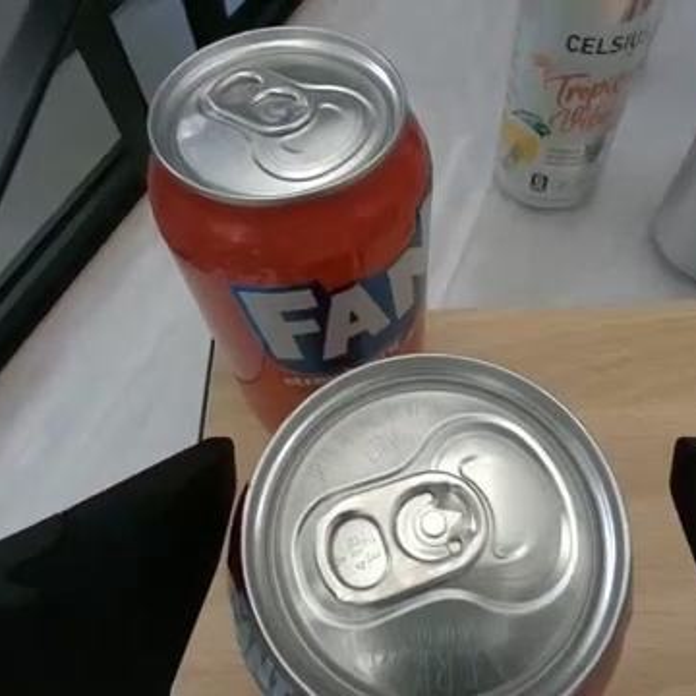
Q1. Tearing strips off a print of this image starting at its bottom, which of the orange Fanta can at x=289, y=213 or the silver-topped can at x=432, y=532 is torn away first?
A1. the silver-topped can

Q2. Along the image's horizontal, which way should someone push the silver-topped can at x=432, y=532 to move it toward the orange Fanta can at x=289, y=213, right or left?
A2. left

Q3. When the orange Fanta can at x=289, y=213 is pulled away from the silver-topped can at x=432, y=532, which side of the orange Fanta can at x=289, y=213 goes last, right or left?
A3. right

